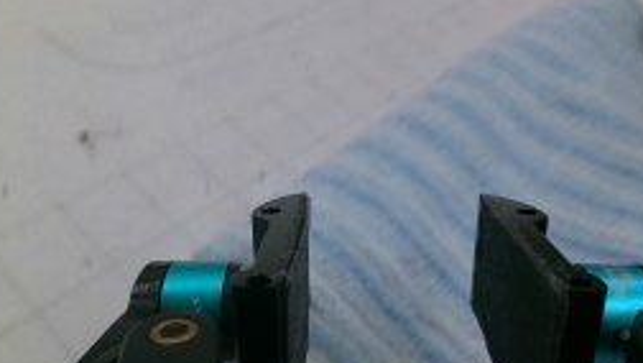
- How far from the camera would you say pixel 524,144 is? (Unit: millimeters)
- about 204 mm
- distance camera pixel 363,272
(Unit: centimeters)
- about 14.8 cm
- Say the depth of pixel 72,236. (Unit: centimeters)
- about 14.1 cm
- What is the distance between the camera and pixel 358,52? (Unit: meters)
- about 0.225 m
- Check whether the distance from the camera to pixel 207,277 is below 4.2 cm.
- no
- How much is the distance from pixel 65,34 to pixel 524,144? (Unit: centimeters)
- about 16.7 cm
